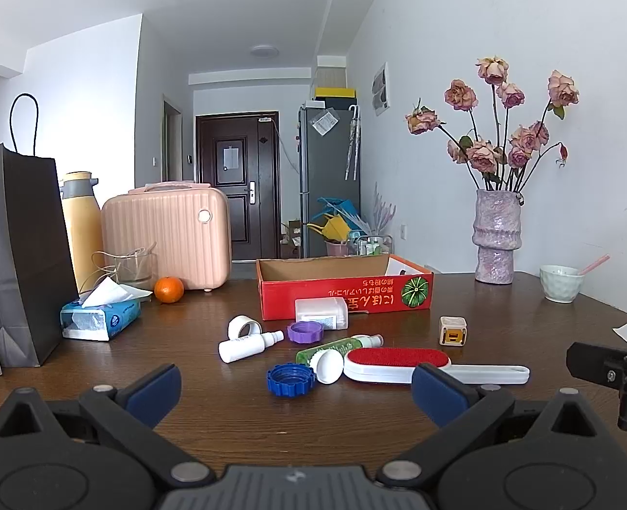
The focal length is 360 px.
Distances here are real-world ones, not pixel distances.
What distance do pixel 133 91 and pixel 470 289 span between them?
2976 millimetres

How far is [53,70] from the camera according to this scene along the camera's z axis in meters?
2.416

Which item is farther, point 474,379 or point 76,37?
point 76,37

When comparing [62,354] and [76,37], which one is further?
[76,37]

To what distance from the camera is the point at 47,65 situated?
7.860 ft

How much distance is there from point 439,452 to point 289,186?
5.039 meters

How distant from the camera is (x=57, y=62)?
2408 mm

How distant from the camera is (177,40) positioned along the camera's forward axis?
3.163m

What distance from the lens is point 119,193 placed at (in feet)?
8.860

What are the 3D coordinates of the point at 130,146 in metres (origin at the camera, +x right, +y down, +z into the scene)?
(-1.505, -0.923, 2.657)

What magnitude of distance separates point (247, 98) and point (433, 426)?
5.082m

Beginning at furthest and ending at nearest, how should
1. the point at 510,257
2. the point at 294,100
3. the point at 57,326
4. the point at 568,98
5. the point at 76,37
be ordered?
1. the point at 294,100
2. the point at 76,37
3. the point at 510,257
4. the point at 568,98
5. the point at 57,326

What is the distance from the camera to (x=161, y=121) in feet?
11.061

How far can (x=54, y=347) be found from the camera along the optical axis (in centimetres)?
45.8

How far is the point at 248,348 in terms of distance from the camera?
469 mm

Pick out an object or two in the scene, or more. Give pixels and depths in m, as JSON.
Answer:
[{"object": "blue cap", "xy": [290, 379], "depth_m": 0.397}, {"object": "bowl", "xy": [561, 282], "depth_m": 0.660}, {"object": "green tube", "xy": [338, 345], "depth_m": 0.448}, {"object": "black paper bag", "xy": [16, 255], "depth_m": 0.377}, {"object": "open red cardboard box", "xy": [344, 286], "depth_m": 0.631}, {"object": "white cap", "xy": [329, 367], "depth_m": 0.412}]

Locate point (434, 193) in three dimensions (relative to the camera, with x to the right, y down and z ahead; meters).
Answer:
(0.606, -0.309, 1.731)

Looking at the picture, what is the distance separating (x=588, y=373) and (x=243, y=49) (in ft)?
14.360
